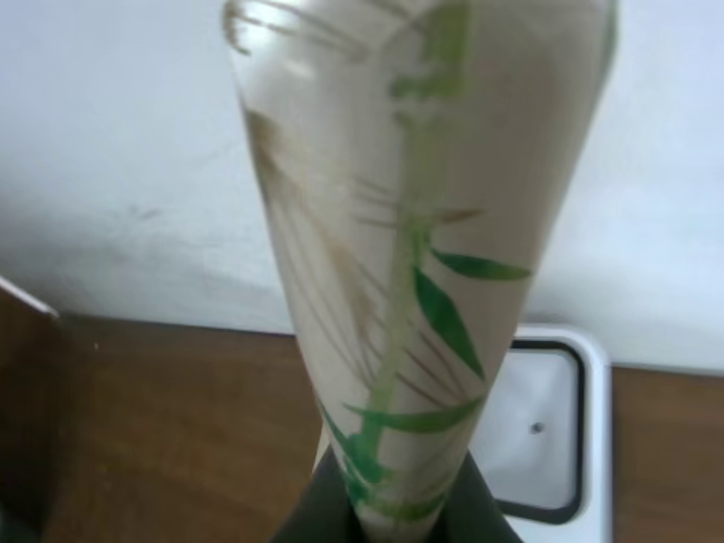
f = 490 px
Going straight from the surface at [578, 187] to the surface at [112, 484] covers 0.481 m.
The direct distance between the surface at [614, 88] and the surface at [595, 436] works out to 0.147 m.
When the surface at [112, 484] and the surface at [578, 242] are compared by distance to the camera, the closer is the surface at [578, 242].
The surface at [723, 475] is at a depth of 0.239 m.
